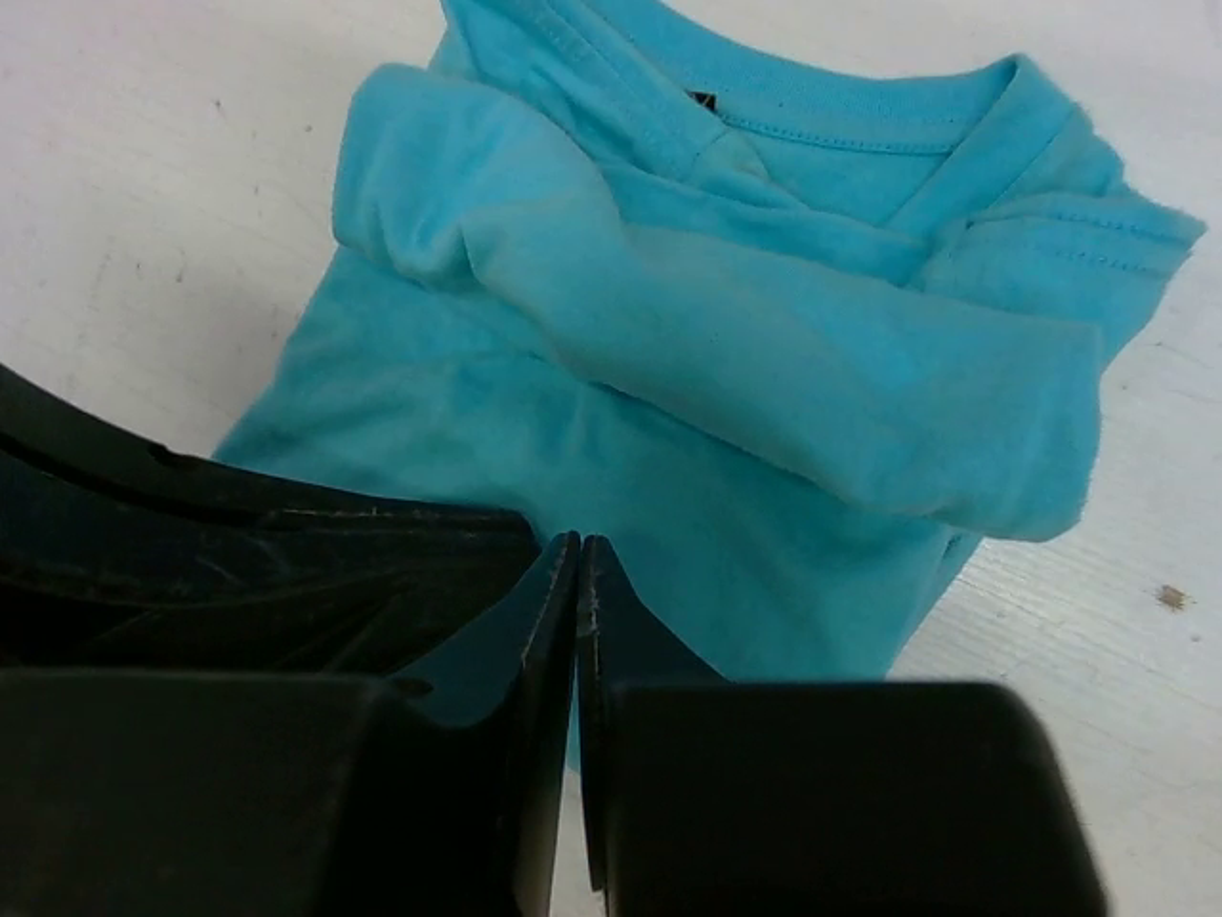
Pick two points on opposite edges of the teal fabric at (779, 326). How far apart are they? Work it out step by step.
True size: about 17.0 cm
Endpoints: (344, 141), (1093, 459)
Apparent size = sqrt((1093 - 344)^2 + (459 - 141)^2) = 814 px
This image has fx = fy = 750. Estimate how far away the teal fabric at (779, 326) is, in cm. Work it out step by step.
Distance from the camera = focal length * true size / apparent size = 750 * 17.0 / 814 = 15.7 cm
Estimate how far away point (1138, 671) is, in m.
0.187
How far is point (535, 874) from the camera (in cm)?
7.6
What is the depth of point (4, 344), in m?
0.272
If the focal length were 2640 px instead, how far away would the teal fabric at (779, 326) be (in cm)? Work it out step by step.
Distance from the camera = focal length * true size / apparent size = 2640 * 17.0 / 814 = 55.1 cm
